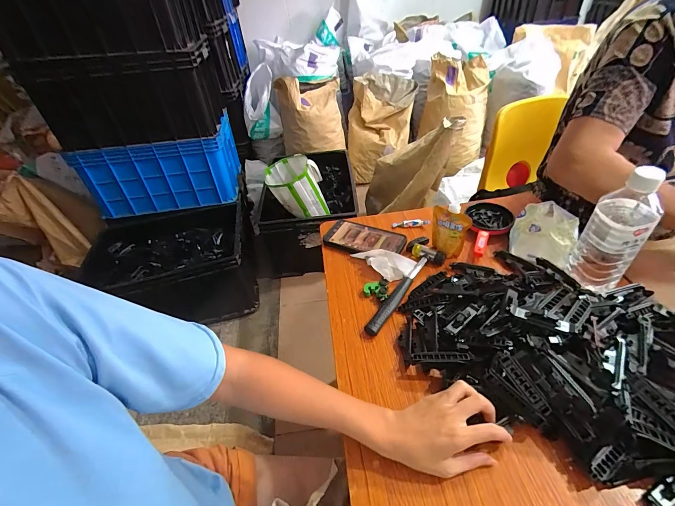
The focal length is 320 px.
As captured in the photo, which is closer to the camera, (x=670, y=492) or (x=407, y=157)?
(x=670, y=492)

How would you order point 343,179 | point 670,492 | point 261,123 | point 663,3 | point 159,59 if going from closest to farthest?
point 670,492 < point 663,3 < point 159,59 < point 343,179 < point 261,123

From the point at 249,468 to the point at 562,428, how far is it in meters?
0.46

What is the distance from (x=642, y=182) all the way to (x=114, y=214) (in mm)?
1756

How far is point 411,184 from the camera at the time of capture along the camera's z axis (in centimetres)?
134.8

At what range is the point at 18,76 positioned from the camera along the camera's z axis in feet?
3.75

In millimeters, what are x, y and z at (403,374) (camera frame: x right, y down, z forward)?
(93, 171, 455)

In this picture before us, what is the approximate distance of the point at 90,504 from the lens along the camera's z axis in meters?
0.21

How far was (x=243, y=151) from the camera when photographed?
2.24 metres

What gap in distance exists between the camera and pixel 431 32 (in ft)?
7.33

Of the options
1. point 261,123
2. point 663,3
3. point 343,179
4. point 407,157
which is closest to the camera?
point 663,3

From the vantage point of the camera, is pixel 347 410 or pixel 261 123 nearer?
pixel 347 410

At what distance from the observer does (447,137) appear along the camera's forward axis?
46.54 inches

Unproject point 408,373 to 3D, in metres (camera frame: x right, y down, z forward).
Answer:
(0.100, 0.170, 0.454)

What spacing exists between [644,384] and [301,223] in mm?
1105

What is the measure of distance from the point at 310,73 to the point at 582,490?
2.32 meters

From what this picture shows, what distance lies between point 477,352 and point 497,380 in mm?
52

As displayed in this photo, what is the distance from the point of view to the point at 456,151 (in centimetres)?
195.2

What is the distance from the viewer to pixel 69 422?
0.21m

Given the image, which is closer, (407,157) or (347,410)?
(347,410)

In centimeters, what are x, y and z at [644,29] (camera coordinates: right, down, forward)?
(48.8, -35.6, 51.2)

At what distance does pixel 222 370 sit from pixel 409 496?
0.24m

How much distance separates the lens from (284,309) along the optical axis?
139.8 centimetres
